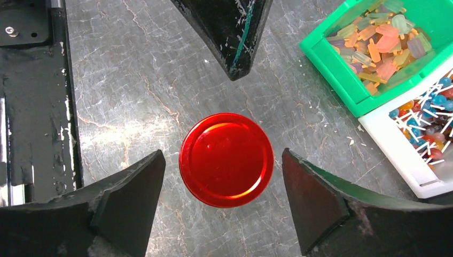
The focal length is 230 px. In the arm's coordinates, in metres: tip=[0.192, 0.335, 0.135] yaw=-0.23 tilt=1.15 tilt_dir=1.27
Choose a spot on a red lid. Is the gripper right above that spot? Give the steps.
Red lid: pixel (225, 152)
Where the gripper would land: (222, 155)
Offset right in the image ≈ 0.003 m
Offset up in the image ≈ 0.002 m
Image right, in the arm's axes = (cos(yaw), sin(yaw)) = (cos(-0.23), sin(-0.23)) = (0.974, -0.228)
Image up, in the arm's axes = (-sin(yaw), cos(yaw)) = (0.228, 0.974)
Move = offset right * image right + offset up * image up = 0.003 * (0.974, -0.228) + 0.002 * (0.228, 0.974) = (0.003, 0.001) m
Goal = tip + move = (0.192, 0.335) + (0.003, 0.001) = (0.195, 0.336) m
Distance to move = sqrt(0.003^2 + 0.001^2) = 0.003 m
Lined up (within 0.02 m)? 0.003 < 0.02, so yes
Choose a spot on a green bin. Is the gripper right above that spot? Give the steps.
Green bin: pixel (430, 13)
Where the gripper would land: (222, 155)
Offset right in the image ≈ 0.288 m
Offset up in the image ≈ 0.205 m
Image right, in the arm's axes = (cos(yaw), sin(yaw)) = (cos(-0.23), sin(-0.23)) = (0.974, -0.228)
Image up, in the arm's axes = (-sin(yaw), cos(yaw)) = (0.228, 0.974)
Move = offset right * image right + offset up * image up = 0.288 * (0.974, -0.228) + 0.205 * (0.228, 0.974) = (0.327, 0.134) m
Goal = tip + move = (0.192, 0.335) + (0.327, 0.134) = (0.519, 0.469) m
Distance to move = sqrt(0.327^2 + 0.134^2) = 0.353 m
Lined up (within 0.02 m)? 0.353 >= 0.02, so no
